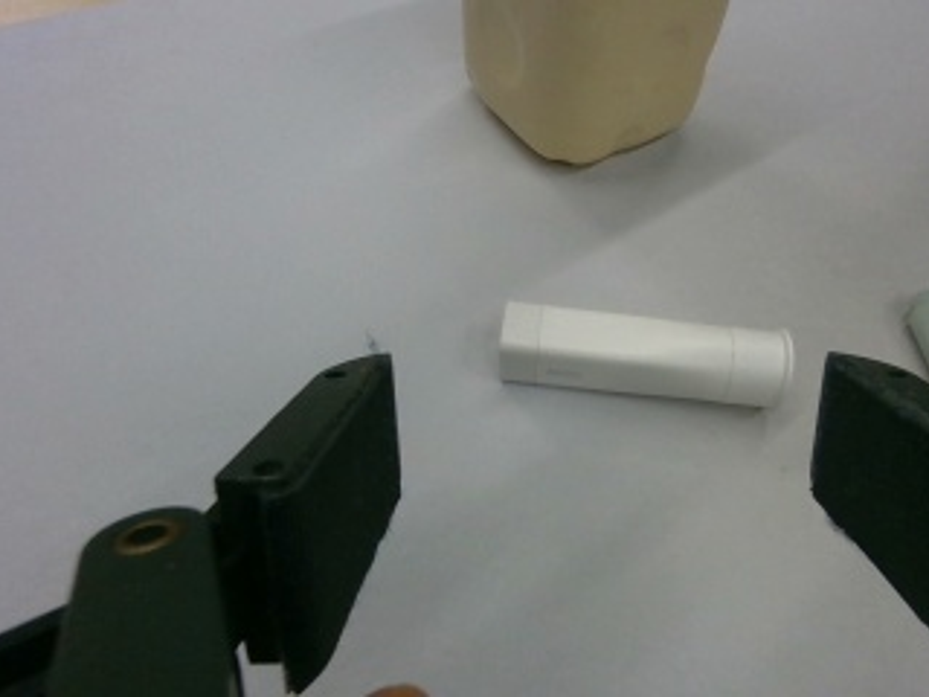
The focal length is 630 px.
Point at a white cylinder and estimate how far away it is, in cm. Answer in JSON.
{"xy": [582, 349], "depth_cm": 19.0}
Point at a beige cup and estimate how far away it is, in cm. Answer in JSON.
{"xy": [584, 65], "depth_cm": 21.8}
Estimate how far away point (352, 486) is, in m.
0.08
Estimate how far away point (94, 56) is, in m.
0.28
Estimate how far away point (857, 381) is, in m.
0.08
